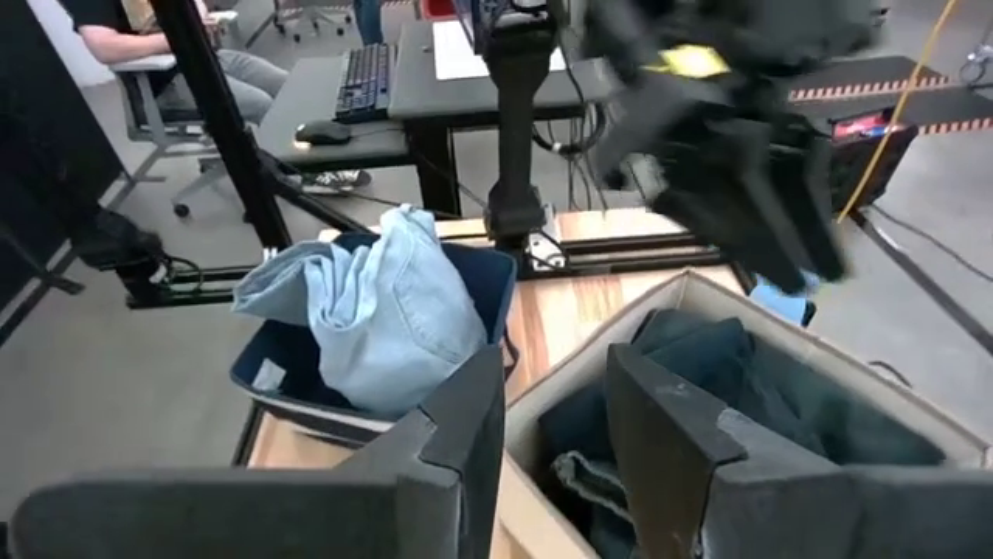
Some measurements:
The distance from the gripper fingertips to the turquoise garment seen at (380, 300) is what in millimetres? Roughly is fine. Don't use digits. Four hundred thirty-nine millimetres.
